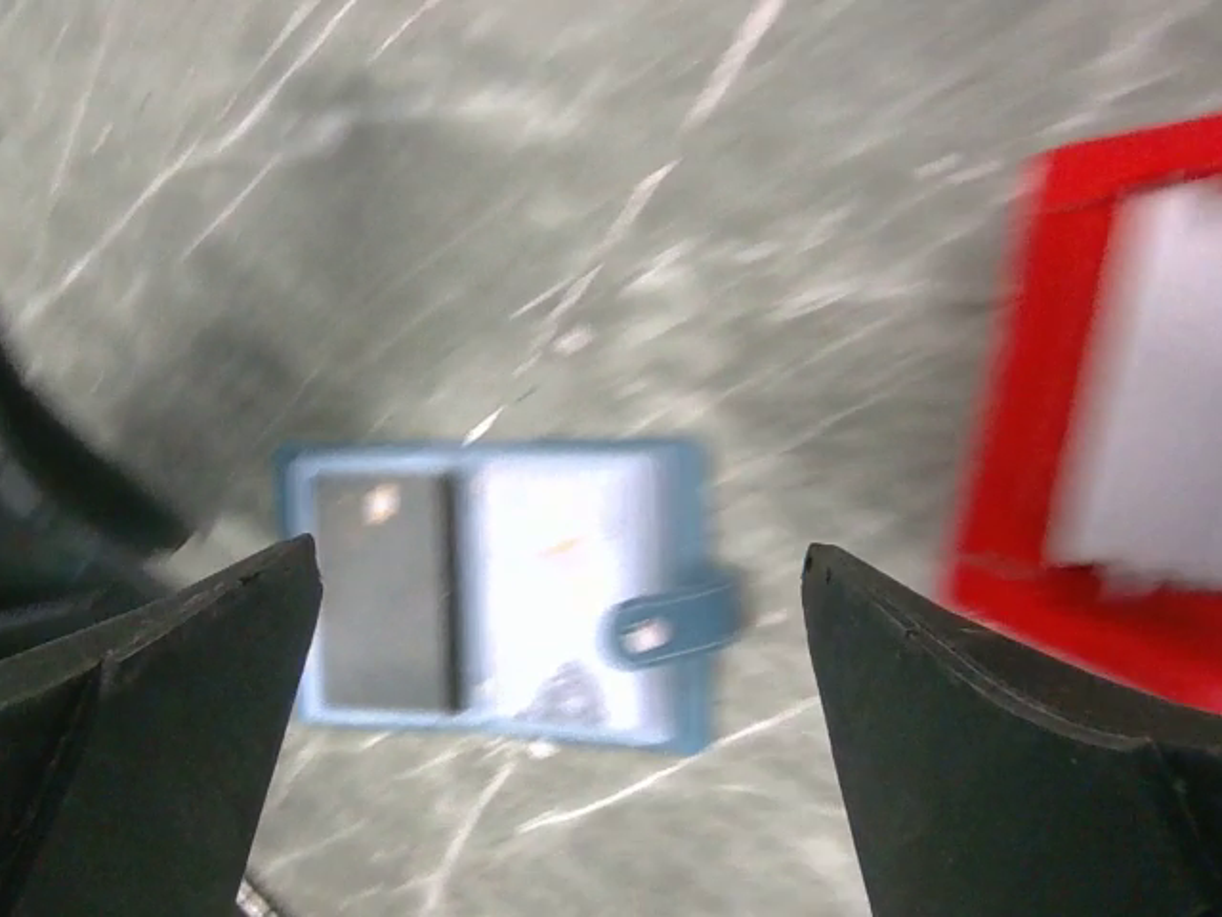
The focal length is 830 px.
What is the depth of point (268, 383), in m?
0.314
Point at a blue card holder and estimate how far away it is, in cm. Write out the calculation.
Location: (621, 696)
Edge pixels: (508, 444), (512, 736)
Size in the image = √((512 − 508)² + (736 − 444)²) = 292 px
Actual size ≈ 9.9 cm
Distance = focal length × actual size / size in the image = 830 × 9.9 / 292 = 28.1 cm
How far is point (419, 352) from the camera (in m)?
0.294
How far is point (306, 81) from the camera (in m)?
0.300
